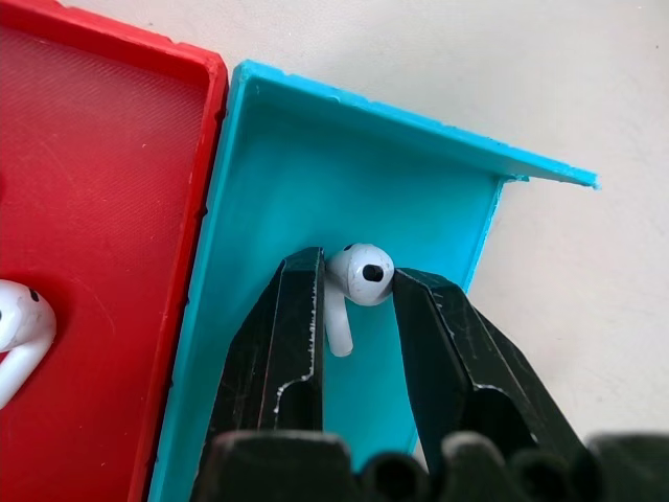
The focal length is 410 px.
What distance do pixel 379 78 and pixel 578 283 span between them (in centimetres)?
8.6

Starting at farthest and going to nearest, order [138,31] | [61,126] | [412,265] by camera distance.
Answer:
[412,265] > [61,126] > [138,31]

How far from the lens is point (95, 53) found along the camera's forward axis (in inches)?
3.18

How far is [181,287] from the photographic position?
0.074 meters

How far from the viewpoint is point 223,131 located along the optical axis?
69mm

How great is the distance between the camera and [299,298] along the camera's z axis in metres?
0.073

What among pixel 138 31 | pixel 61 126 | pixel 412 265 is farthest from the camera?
pixel 412 265

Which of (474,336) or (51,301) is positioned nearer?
(474,336)

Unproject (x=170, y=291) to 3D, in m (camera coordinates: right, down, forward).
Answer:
(-0.029, 0.008, 0.074)

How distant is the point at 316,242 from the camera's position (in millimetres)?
102

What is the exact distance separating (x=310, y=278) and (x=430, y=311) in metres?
0.023

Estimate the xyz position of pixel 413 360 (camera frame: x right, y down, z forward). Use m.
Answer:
(0.016, 0.022, 0.081)

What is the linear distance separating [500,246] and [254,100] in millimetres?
76

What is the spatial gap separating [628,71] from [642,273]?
62mm

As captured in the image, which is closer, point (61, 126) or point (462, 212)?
point (61, 126)

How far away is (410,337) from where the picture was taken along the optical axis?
85 mm

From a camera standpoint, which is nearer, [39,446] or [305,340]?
[305,340]

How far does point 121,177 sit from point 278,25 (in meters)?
0.048

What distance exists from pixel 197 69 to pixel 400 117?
0.036 meters

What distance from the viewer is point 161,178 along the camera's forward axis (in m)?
0.090

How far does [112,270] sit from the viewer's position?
0.307 feet

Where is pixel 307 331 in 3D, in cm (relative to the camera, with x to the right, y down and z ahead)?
(-0.4, 1.3, 6.5)

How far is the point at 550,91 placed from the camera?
110 millimetres
